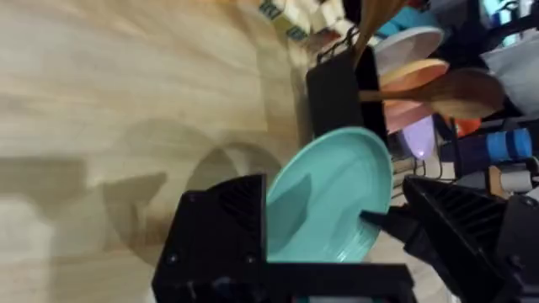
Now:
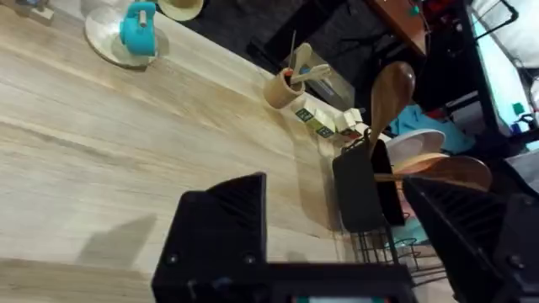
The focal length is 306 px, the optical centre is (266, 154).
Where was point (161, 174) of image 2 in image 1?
[65, 114]
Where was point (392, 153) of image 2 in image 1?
[378, 60]
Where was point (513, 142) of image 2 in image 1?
[492, 36]
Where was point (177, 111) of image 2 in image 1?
[76, 11]
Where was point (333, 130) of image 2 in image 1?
[308, 30]
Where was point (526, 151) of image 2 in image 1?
[502, 45]
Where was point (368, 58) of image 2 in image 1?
out of view
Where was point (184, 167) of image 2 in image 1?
[102, 100]
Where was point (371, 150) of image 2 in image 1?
[357, 59]
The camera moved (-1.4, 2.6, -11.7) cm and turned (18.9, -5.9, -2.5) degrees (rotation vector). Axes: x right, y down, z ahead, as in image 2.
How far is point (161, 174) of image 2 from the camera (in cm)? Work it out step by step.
Same point in image 1: (65, 114)
Lens distortion: small
Corrected for the turn = (65, 114) rotated by (-18.9, 5.9, 2.5) degrees = (106, 208)
Parallax in x = 106 - 161 = -55 px
Pixels from centre = 106 - 266 = -160 px
Depth = (focal length * move right - pixels from centre * move ahead) / parallax = (306 * (-1.4) - (-160) * (-11.7)) / (-55) = (-428.4 - 1872) / (-55) = -2300.4 / (-55) = 41.8 cm
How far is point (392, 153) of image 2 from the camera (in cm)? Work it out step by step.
Same point in image 1: (378, 60)
Lens distortion: small
Corrected for the turn = (378, 60) rotated by (-18.9, 5.9, 2.5) degrees = (412, 168)
Parallax in x = 412 - 392 = 20 px
Pixels from centre = 412 - 266 = 146 px
Depth = (focal length * move right - pixels from centre * move ahead) / parallax = (306 * (-1.4) - 146 * (-11.7)) / 20 = (-428.4 - (-1708.2)) / 20 = 1279.8 / 20 = 64.0 cm
